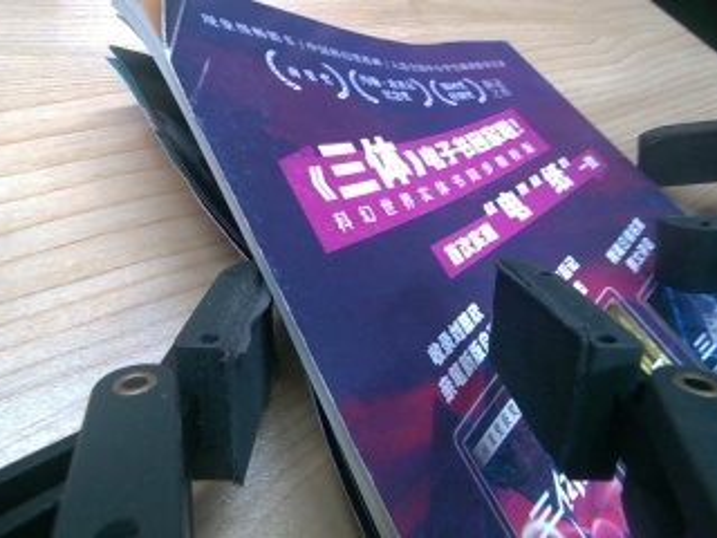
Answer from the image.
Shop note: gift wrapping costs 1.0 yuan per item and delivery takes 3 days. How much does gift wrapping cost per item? Gift wrapping costs 1.0 yuan per item.
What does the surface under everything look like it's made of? It looks like light-coloured wood with a visible grain.
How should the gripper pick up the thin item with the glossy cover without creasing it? Gently, by its spine edge
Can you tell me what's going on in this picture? Black gripper fingers are positioned around a dark purple and blue publication with Chinese text on its cover, lying on a pale wooden surface.
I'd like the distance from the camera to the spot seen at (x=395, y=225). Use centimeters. 11.7
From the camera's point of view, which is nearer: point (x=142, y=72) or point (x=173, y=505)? point (x=173, y=505)
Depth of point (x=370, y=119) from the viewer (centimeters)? 14.9
